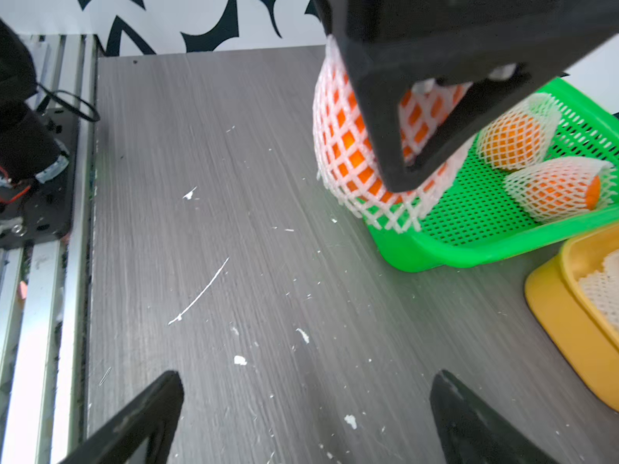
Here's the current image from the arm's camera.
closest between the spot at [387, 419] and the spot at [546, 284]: The spot at [387, 419]
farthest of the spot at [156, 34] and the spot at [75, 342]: The spot at [156, 34]
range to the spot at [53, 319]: 23.2 cm
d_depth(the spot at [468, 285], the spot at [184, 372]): 7.4 cm
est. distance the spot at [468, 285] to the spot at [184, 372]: 30.2 cm
